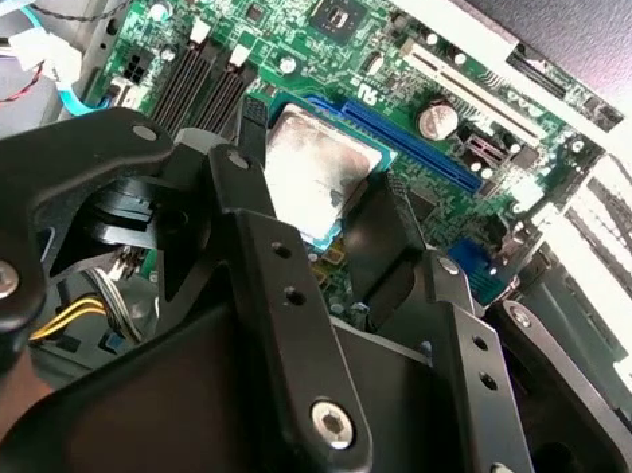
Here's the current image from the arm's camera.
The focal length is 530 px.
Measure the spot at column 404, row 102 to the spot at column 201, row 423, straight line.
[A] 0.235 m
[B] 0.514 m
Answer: A
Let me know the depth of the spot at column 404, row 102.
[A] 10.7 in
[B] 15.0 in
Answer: A
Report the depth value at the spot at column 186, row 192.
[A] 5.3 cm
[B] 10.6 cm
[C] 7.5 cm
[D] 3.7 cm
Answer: B
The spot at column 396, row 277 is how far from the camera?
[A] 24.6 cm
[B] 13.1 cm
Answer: B
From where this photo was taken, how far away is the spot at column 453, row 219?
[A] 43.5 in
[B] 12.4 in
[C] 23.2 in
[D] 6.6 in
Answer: B
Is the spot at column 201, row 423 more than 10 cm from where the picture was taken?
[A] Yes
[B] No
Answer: B
